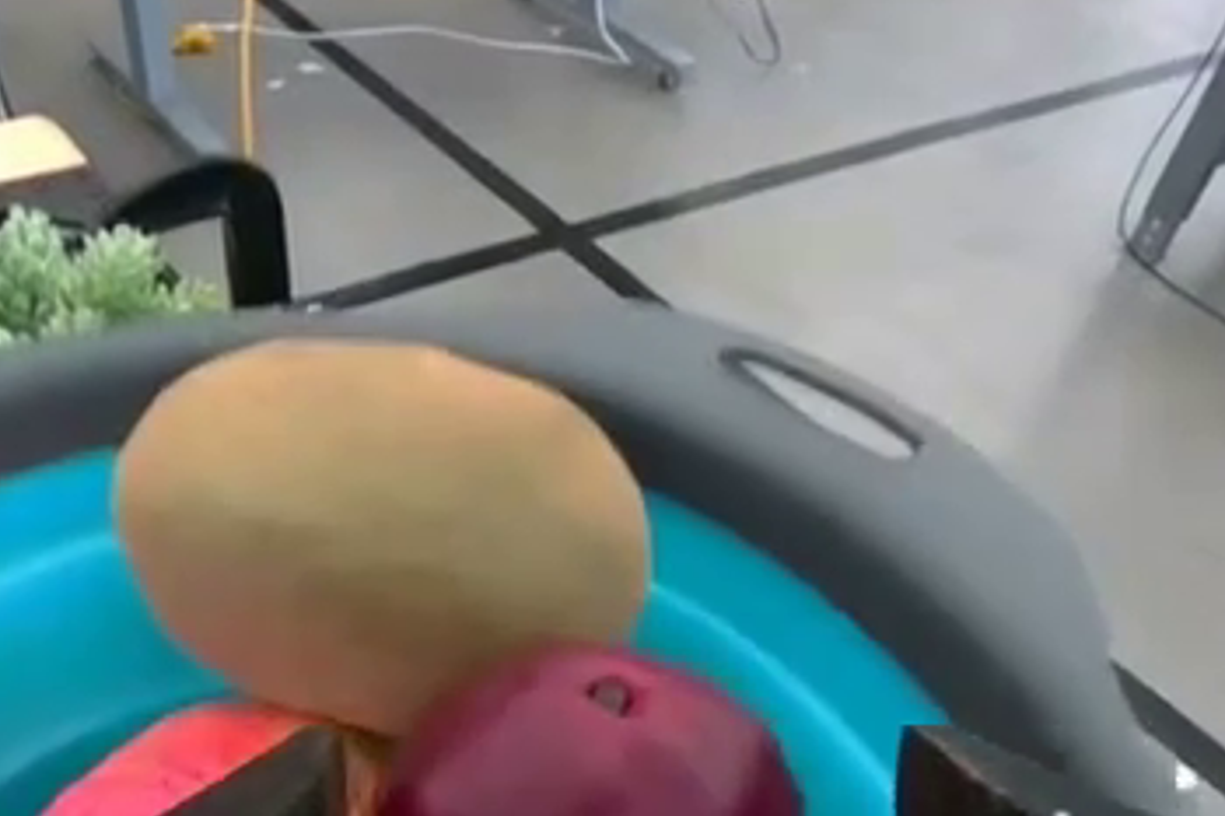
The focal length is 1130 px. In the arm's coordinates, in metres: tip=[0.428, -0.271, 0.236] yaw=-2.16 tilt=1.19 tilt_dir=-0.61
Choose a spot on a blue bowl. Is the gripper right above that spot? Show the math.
Blue bowl: at (855, 432)
Spot straight below the gripper: (617, 768)
Offset right in the image: about 0.041 m
Offset up in the image: about 0.070 m
Image right, in the arm's axes = (cos(yaw), sin(yaw)) = (cos(-2.16), sin(-2.16)) = (-0.556, -0.831)
Image up, in the arm's axes = (-sin(yaw), cos(yaw)) = (0.831, -0.556)
Move = offset right * image right + offset up * image up = 0.041 * (-0.556, -0.831) + 0.070 * (0.831, -0.556) = (0.035, -0.073) m
Goal = tip + move = (0.428, -0.271) + (0.035, -0.073) = (0.463, -0.344) m
Length of the move = sqrt(0.035^2 + (-0.073)^2) = 0.081 m
Lined up (within 0.02 m)? 0.081 >= 0.02, so no
